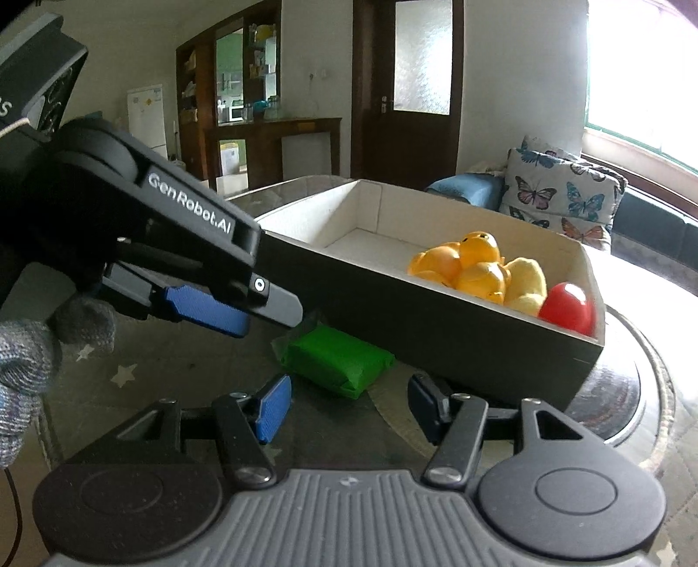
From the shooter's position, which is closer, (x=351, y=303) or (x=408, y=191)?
(x=351, y=303)

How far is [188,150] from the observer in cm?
387.5

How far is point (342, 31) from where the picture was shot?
6.054 feet

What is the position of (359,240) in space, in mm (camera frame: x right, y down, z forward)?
(9, -76, 393)

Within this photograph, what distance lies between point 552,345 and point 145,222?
207 millimetres

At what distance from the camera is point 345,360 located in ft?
0.649

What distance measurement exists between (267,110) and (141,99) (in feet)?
6.959

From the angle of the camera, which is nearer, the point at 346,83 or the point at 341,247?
the point at 341,247

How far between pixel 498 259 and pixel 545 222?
141.1 cm

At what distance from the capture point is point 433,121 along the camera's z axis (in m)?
2.042

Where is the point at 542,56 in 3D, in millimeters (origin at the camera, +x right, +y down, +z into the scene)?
(1129, -1449, 1217)

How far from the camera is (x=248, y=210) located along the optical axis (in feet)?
1.723

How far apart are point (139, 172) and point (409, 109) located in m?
2.669

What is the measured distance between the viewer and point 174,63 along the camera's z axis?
309.5 cm

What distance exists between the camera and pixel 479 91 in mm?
1577

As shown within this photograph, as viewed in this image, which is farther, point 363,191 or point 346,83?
point 346,83

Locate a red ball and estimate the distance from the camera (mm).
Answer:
(567, 308), 170 mm

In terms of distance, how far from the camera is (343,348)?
8.16 inches
